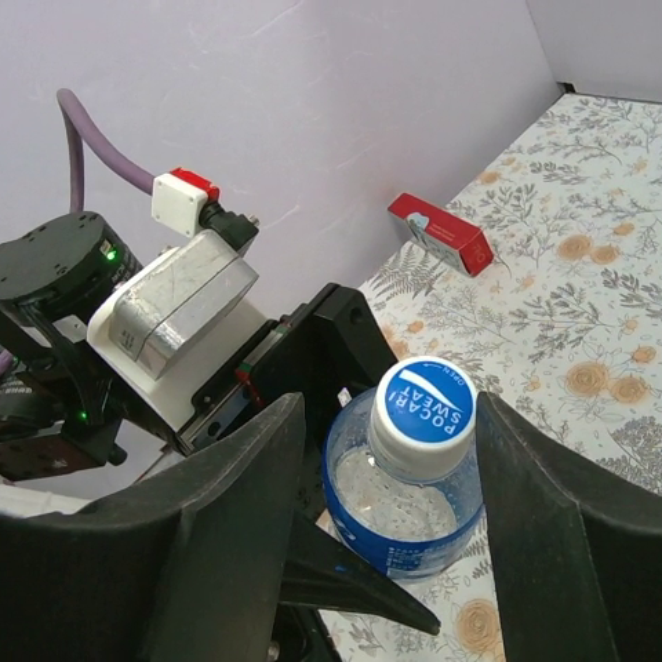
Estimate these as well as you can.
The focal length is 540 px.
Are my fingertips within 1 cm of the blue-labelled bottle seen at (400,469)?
No.
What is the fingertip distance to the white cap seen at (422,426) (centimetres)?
1.1 cm.
